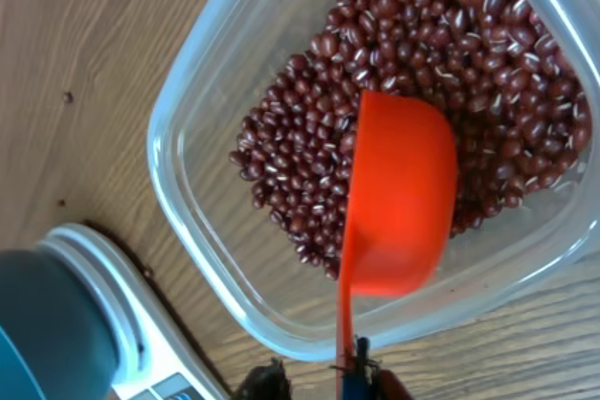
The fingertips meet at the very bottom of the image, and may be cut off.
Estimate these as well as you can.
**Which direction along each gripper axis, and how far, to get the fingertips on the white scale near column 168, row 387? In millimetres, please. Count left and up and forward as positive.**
(139, -213, 219)

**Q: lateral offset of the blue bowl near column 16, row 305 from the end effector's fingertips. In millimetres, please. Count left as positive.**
210

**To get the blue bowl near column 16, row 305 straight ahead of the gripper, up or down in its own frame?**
down

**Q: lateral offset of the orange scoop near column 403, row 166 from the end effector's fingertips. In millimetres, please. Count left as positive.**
-19

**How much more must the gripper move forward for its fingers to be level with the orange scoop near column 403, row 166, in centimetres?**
4.6

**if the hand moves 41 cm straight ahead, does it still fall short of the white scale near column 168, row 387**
Nope

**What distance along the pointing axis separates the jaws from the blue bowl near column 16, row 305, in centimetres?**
17.8

